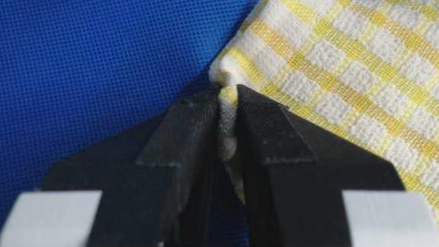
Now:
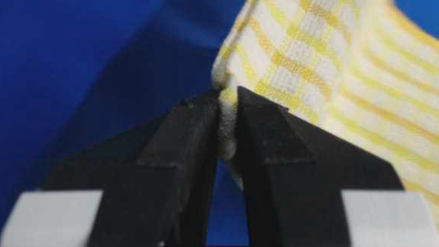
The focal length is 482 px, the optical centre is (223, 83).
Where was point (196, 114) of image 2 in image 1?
on the gripper
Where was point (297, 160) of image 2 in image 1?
on the gripper
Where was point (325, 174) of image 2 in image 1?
on the gripper
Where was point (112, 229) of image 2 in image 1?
on the gripper
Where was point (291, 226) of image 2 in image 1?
on the gripper
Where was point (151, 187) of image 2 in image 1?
on the gripper
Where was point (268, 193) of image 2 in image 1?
on the gripper
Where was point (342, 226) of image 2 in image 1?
on the gripper
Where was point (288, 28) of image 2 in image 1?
moved
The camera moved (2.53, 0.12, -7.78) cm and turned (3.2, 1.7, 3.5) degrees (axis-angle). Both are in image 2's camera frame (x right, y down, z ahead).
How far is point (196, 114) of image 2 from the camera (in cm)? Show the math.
In image 1: it moves with the camera, so can't triangulate
Depth by eye ~ 12.5 cm
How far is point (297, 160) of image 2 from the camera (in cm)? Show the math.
In image 1: it moves with the camera, so can't triangulate
Depth by eye ~ 9.5 cm
